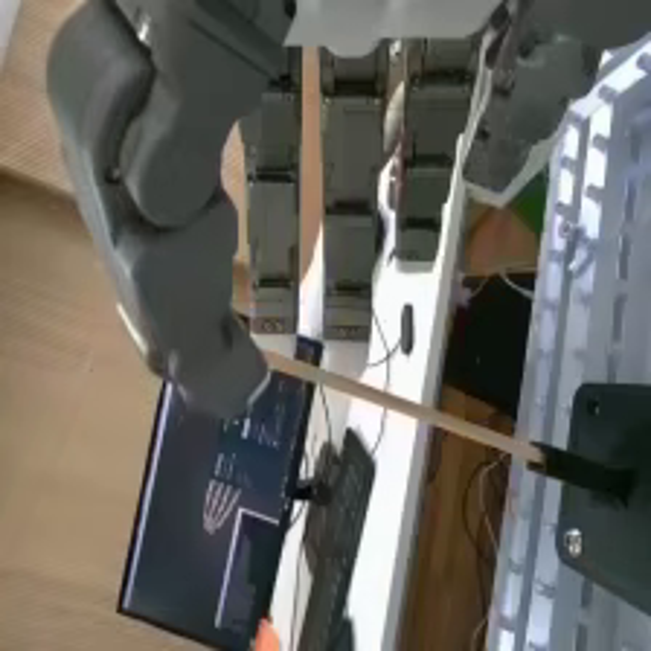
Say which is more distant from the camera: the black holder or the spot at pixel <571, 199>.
the spot at pixel <571, 199>

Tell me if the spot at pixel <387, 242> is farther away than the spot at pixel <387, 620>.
yes

